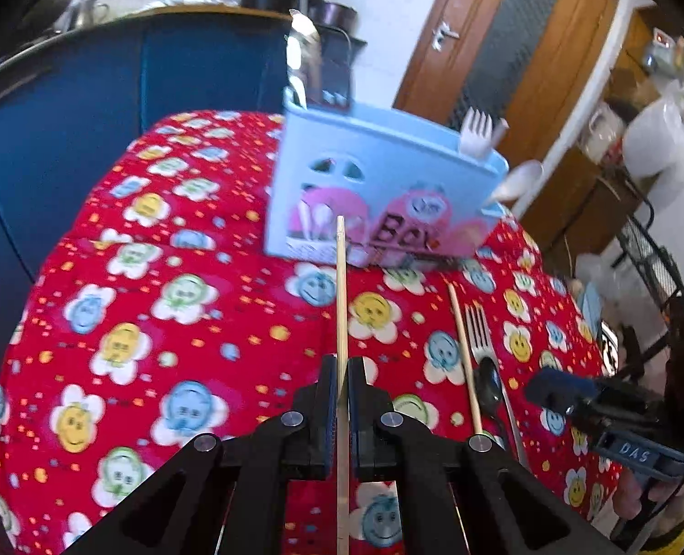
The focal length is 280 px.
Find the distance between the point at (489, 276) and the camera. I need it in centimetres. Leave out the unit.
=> 25.5
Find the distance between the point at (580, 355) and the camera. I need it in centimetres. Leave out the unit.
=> 21.9
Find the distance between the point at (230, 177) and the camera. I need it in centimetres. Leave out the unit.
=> 25.2
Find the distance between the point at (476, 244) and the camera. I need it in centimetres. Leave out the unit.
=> 22.9
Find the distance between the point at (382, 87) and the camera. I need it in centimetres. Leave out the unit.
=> 127.7
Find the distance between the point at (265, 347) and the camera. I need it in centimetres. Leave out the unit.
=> 15.0
